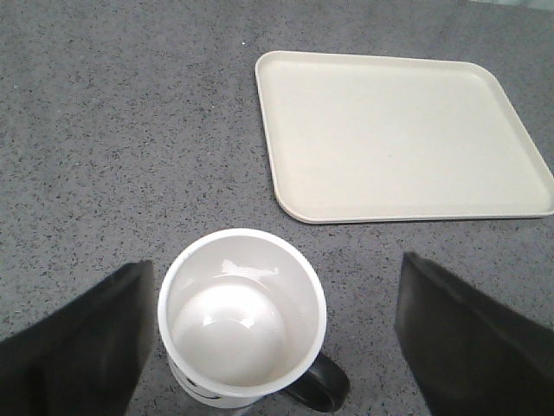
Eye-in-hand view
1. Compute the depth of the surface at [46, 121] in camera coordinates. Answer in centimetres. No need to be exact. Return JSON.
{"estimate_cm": 38}
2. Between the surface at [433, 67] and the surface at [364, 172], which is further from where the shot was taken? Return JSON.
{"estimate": "surface at [433, 67]"}
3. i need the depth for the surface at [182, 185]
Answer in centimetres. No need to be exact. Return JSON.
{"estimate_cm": 37}
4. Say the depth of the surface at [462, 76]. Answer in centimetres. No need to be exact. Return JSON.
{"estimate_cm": 53}
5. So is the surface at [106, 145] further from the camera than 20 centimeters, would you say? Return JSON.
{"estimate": true}
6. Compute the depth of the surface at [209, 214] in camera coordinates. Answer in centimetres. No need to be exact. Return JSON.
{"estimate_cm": 36}
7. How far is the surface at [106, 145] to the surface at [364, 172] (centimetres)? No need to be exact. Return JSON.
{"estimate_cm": 24}
